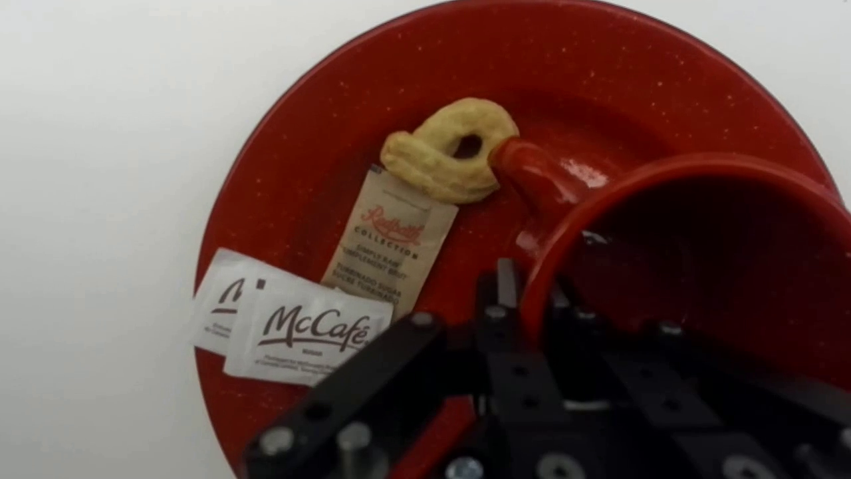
Prompt: Hey, how wide's the brown packet?
a) 4.2cm
b) 2.7cm
Response: a

Prompt: How far away from the viewer does the brown packet sit?
a) 6.0cm
b) 11.3cm
c) 21.2cm
Response: c

Prompt: Tell me the distance between the plate at [615, 90] and the cup at [699, 240].
a) 19.6cm
b) 11.2cm
c) 6.4cm
d) 34.1cm
Response: c

